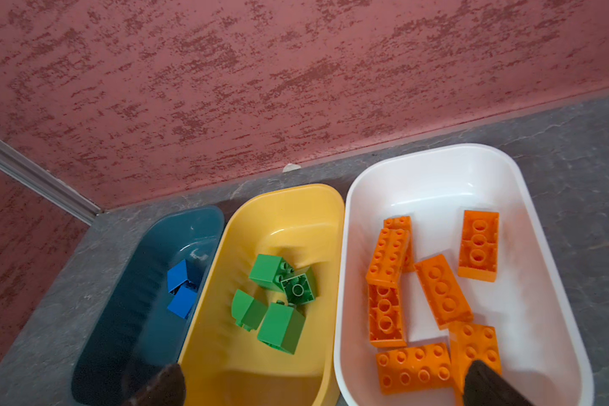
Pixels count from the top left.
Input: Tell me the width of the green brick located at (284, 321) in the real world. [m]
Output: My estimate is 0.041 m.
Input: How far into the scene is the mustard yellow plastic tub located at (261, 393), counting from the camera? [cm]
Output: Looks like 30.0 cm.
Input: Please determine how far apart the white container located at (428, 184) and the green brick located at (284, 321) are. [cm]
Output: Best guess: 21.7 cm.
